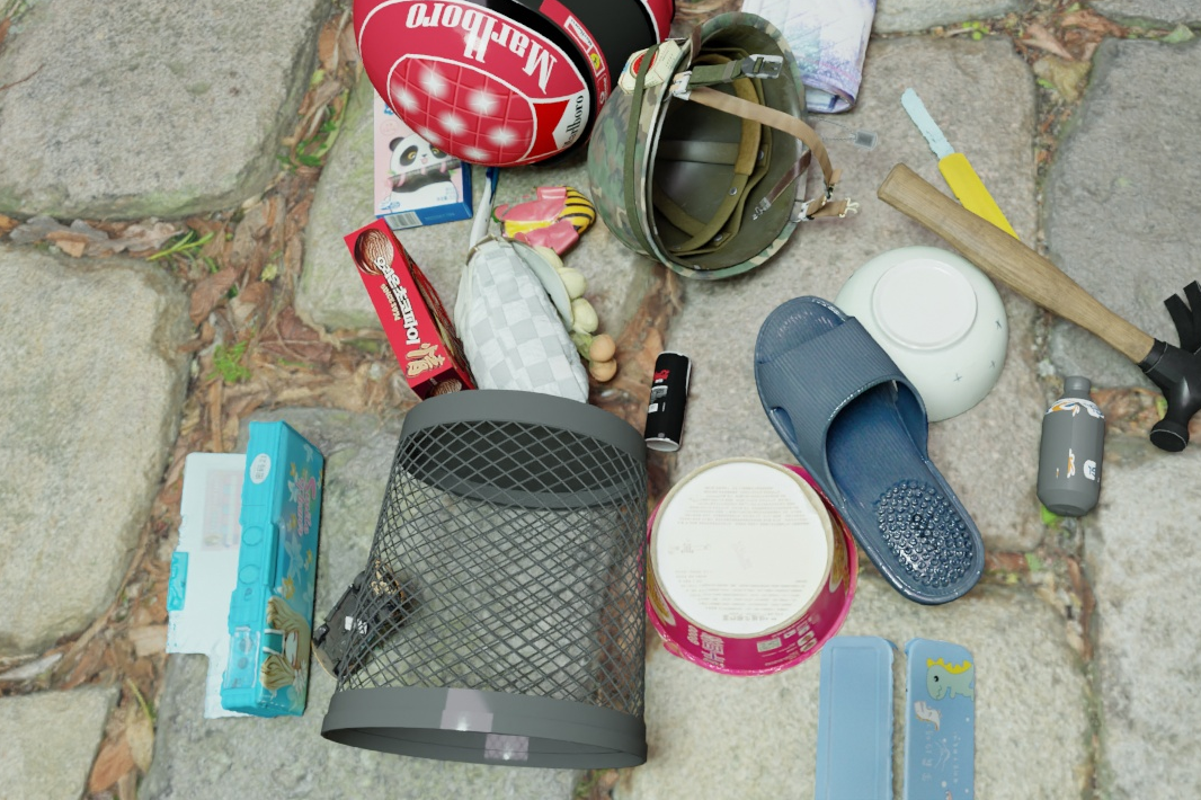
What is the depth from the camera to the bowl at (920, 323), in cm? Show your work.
Edges: (876, 256), (989, 394)
Physical size across the view ≈ 14.7 cm
Size in pixels = √((989 - 876)² + (394 - 256)²) = 178 px
Focal length ≈ 1030 px
Distance = focal length × physical size / size in pixels = 1030 × 14.7 / 178 = 85.1 cm
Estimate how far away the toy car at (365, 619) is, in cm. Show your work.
Edges: (405, 582), (326, 672)
Physical size across the view ≈ 9.6 cm
Size in pixels = √((405 - 326)² + (672 - 582)²) = 120 px
Distance = focal length × physical size / size in pixels = 1030 × 9.6 / 120 = 82.4 cm
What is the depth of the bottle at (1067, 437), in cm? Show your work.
Edges: (1079, 375), (1066, 516)
Physical size across the view ≈ 11.1 cm
Size in pixels = √((1079 - 1066)² + (516 - 375)²) = 142 px
Distance = focal length × physical size / size in pixels = 1030 × 11.1 / 142 = 80.5 cm
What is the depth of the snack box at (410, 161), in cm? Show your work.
Edges: (377, 94), (377, 218)
Physical size across the view ≈ 12.0 cm
Size in pixels = 218 - 94 = 124 px
Distance = focal length × physical size / size in pixels = 1030 × 12.0 / 124 = 99.7 cm
